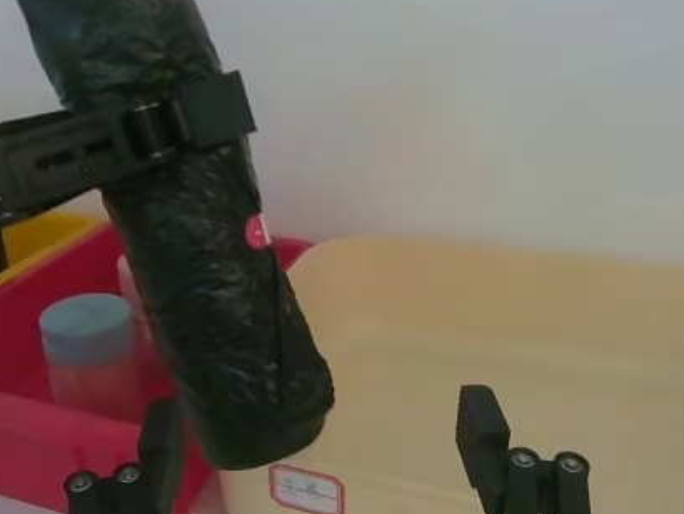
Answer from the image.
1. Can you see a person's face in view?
No, there is no face in view.
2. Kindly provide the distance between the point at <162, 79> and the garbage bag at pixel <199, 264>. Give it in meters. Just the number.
0.051
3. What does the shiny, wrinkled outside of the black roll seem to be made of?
It seems to be made of thin plastic.
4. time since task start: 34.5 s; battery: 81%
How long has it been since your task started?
34.5 seconds
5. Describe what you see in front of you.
A black gripper holds a long, dark, shiny wrapped roll at the left. Behind it are a red bin with a grey-blue-lidded container inside, part of a yellow bin and a large cream tub, all in front of a pale wall.
